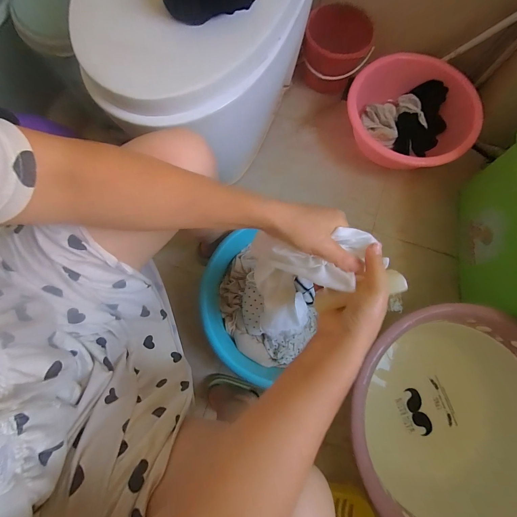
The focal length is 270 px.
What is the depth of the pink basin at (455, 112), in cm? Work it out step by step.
Edge pixels: (347, 111), (483, 111)
Physical size: about 42.1 cm
Apparent size = 483 - 347 = 136 px
Distance = focal length * physical size / apparent size = 270 * 42.1 / 136 = 83.6 cm
